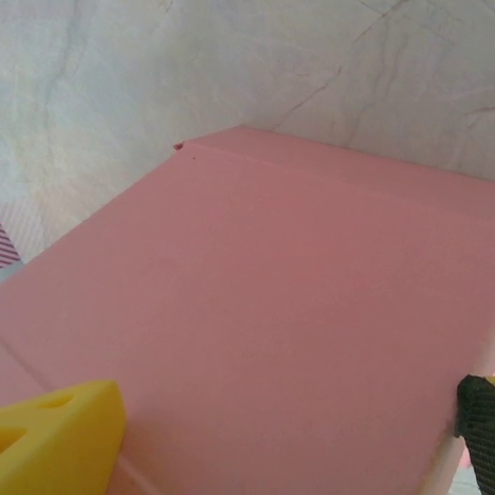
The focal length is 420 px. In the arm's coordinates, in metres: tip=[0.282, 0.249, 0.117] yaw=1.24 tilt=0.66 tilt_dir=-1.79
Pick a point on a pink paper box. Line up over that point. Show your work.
Pink paper box: at (288, 299)
Where the gripper would land: (294, 397)
Error right in the picture ≈ -0.018 m
Error up in the picture ≈ 0.006 m
Picture right, in the arm's axes = (cos(yaw), sin(yaw)) = (cos(1.24), sin(1.24)) = (0.325, 0.946)
Picture up, in the arm's axes = (-sin(yaw), cos(yaw)) = (-0.946, 0.325)
Move = error right × picture right + error up × picture up = -0.018 × (0.325, 0.946) + 0.006 × (-0.946, 0.325) = (-0.012, -0.015) m
Goal = tip + move = (0.282, 0.249) + (-0.012, -0.015) = (0.270, 0.234) m
Distance to move = √((-0.012)² + (-0.015)²) = 0.019 m
Already lined up (within 0.02 m)? 0.019 < 0.02, so yes
